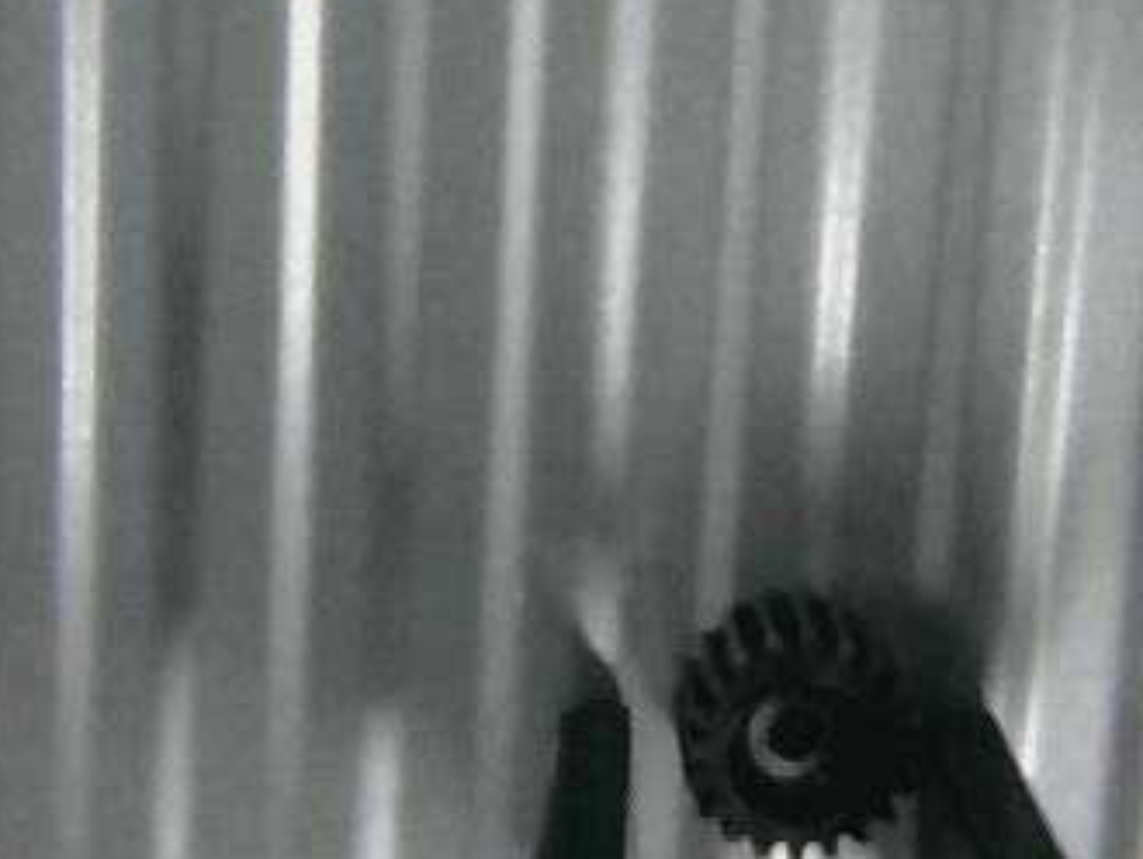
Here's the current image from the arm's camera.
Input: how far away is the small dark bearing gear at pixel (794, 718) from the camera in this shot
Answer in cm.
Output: Approx. 14.7 centimetres
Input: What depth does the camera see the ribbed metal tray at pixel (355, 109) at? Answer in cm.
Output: Approx. 14.3 centimetres
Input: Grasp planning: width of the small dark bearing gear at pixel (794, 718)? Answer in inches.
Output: Approx. 0.8 inches
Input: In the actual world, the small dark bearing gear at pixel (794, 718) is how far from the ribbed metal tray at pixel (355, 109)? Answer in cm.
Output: Approx. 6.8 centimetres
